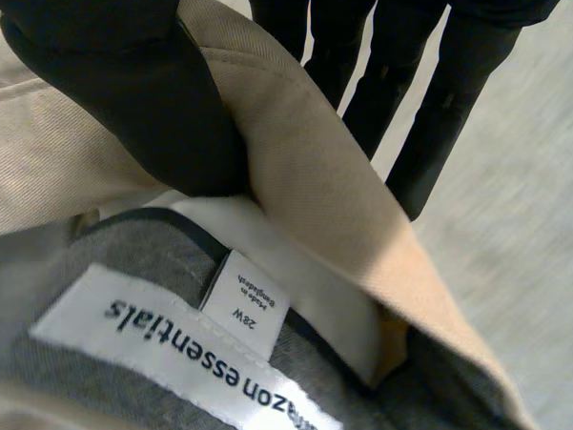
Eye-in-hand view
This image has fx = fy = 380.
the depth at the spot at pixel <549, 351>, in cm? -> 53.6 cm
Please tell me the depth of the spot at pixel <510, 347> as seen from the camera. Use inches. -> 21.9 in
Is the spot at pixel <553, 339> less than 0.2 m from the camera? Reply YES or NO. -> NO
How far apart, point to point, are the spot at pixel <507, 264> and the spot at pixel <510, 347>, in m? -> 0.126 m
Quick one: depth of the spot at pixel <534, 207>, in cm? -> 52.4 cm
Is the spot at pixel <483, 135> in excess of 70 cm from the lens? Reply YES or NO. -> NO
